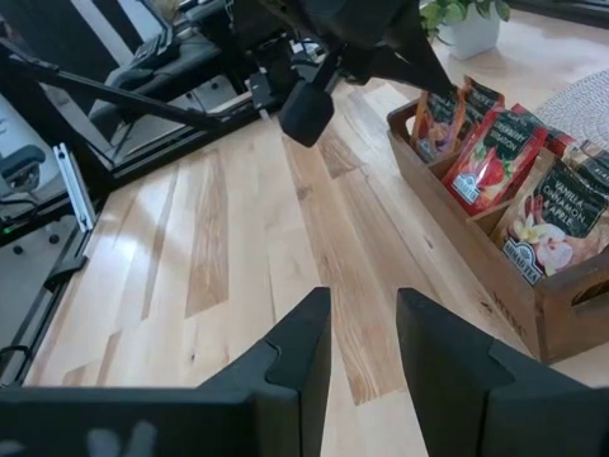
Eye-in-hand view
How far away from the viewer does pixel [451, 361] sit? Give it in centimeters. The depth is 6.9 cm.
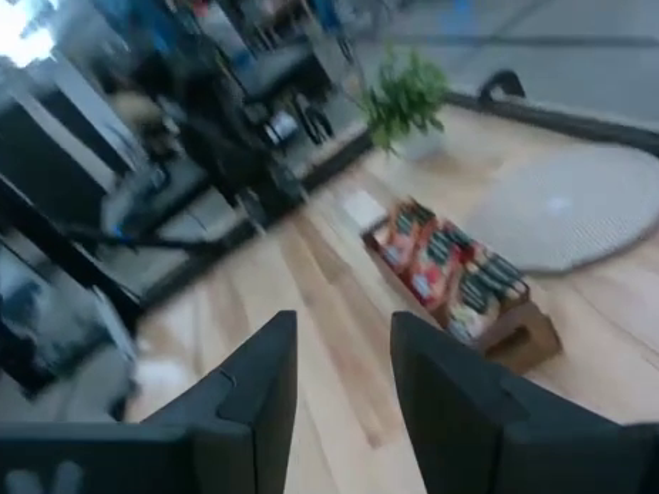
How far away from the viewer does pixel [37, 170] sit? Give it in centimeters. The depth is 361.4 cm.
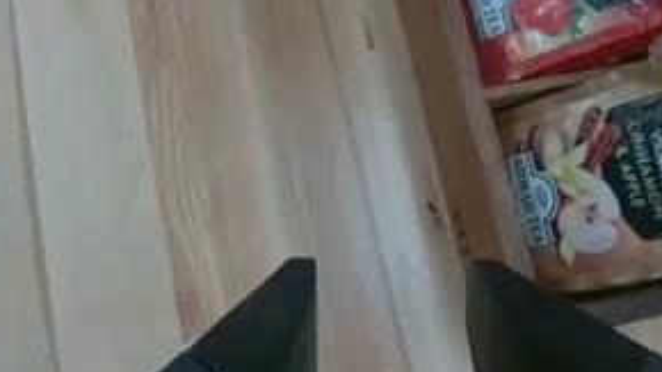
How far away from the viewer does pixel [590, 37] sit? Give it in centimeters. The depth is 24.6 cm.
